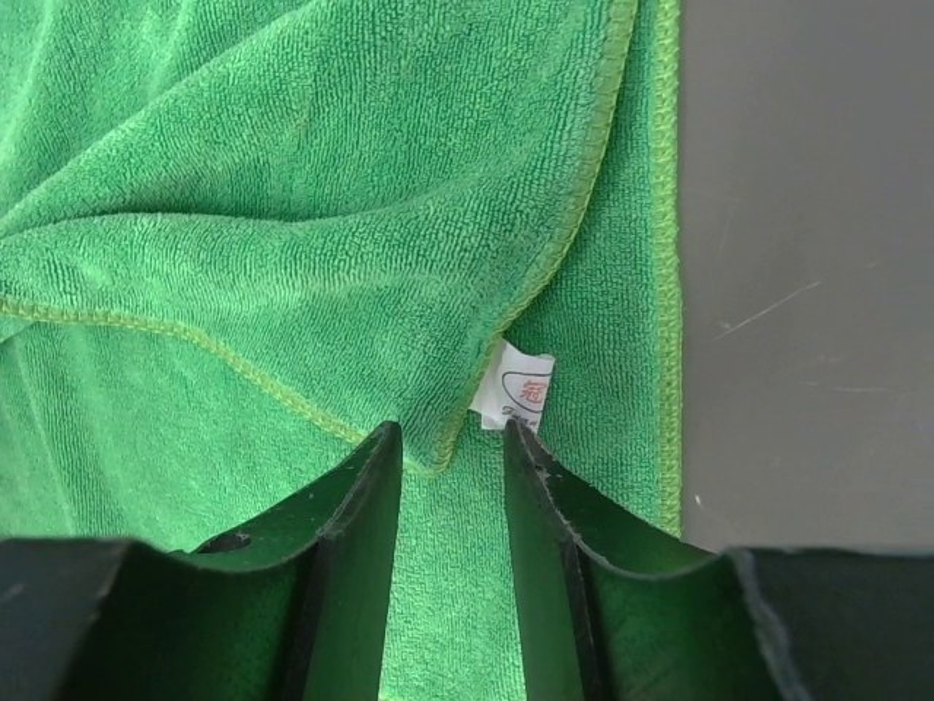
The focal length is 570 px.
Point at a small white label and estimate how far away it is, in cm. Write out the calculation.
Pixel: (514, 387)
Edge pixels: (500, 428), (526, 355)
Size in the image = √((526 - 500)² + (428 - 355)²) = 77 px
Actual size ≈ 2.1 cm
Distance from the camera = focal length · actual size / size in the image = 570 · 2.1 / 77 = 15.5 cm
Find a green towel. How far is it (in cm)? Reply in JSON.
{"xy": [286, 212], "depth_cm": 15.4}
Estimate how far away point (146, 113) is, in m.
0.146
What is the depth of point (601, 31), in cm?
11.8
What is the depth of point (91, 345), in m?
0.201
